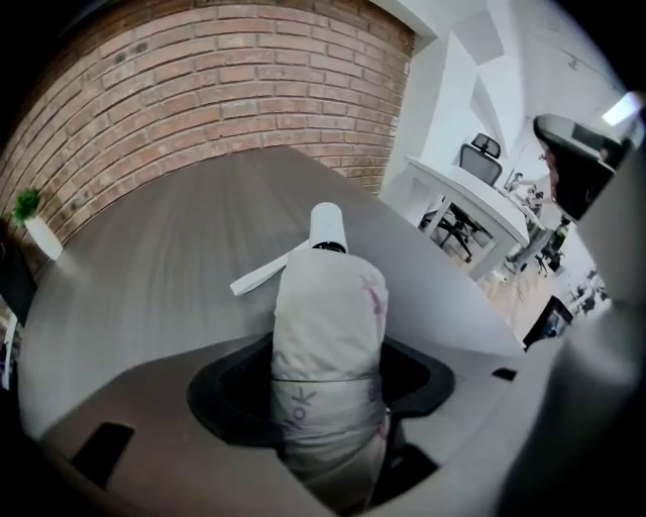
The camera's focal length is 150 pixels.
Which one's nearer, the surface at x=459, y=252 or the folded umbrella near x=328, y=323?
the folded umbrella near x=328, y=323
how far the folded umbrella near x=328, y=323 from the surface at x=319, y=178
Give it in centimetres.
29.7 cm
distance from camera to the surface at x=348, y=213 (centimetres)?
21.6 cm
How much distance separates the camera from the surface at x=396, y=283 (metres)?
0.145 m
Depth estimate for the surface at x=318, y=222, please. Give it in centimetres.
11.6 cm
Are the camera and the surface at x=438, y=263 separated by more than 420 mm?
no
